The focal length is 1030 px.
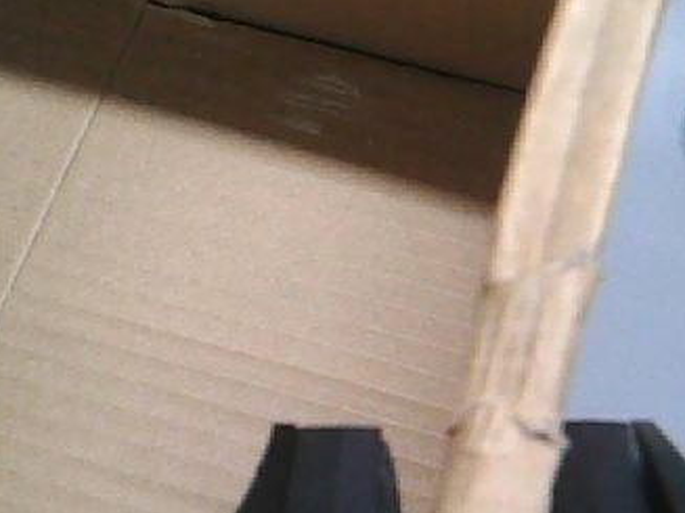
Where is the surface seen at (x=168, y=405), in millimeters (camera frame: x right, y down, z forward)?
(-48, 41, 299)

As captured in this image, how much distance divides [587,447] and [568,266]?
1.8 centimetres

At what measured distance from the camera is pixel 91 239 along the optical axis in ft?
1.039

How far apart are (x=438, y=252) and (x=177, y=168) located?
0.270 feet

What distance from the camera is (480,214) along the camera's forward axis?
32.3 cm

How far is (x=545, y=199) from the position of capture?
0.108 m

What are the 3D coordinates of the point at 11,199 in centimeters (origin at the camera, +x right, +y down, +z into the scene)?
(-9.9, -1.8, 32.9)

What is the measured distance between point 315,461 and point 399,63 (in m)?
0.244

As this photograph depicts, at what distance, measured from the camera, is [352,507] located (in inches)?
3.77

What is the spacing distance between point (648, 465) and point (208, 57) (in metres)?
0.259

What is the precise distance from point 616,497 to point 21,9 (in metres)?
0.300

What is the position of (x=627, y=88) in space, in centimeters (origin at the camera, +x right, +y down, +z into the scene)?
(2.9, -1.7, 10.4)

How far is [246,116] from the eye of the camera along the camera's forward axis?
32.4 cm

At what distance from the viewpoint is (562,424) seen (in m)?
0.100

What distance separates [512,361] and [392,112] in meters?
0.240

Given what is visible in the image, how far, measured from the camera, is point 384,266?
0.315 m

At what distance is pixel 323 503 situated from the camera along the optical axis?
9.7 cm

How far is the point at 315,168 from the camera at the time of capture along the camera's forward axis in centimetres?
31.6

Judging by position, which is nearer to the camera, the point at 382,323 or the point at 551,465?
the point at 551,465

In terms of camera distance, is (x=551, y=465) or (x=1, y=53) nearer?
(x=551, y=465)

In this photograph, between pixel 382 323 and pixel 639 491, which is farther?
pixel 382 323
